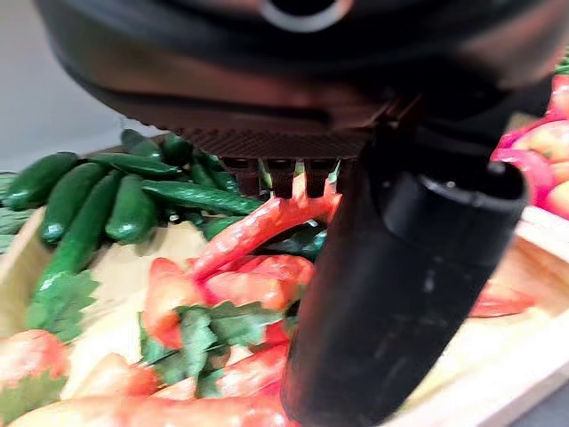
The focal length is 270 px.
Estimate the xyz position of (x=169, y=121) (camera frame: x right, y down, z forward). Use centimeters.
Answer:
(-2.9, -2.3, 6.0)

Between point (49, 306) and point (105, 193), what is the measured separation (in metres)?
0.16

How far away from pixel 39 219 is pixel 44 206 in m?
0.04

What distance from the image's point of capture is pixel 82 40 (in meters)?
0.04

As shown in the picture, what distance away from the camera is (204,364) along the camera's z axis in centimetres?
14.6

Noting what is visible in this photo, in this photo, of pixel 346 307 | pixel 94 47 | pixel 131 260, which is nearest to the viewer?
pixel 94 47

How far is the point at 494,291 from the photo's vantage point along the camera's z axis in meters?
0.17

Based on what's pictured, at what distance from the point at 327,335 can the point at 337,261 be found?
0.02 metres

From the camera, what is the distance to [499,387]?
112mm

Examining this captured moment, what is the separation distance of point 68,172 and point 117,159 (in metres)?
0.06

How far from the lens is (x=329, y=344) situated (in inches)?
2.78

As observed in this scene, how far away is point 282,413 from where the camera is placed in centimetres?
10.9

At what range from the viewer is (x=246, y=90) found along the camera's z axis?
0.05m

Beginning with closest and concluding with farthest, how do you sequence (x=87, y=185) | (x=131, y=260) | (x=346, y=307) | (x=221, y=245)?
(x=346, y=307) → (x=221, y=245) → (x=131, y=260) → (x=87, y=185)

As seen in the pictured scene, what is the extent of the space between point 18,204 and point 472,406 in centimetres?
46.3

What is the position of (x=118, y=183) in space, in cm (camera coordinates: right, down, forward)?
(-23.2, -5.2, 35.3)

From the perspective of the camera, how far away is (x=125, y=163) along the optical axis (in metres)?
0.39

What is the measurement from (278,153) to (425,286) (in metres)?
0.05

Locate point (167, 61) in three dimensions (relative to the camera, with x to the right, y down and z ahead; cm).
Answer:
(-2.1, -2.6, 4.3)

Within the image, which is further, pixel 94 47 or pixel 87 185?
pixel 87 185

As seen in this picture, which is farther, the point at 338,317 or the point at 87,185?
the point at 87,185

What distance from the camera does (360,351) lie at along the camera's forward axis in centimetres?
6.7

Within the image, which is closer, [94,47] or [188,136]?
[94,47]
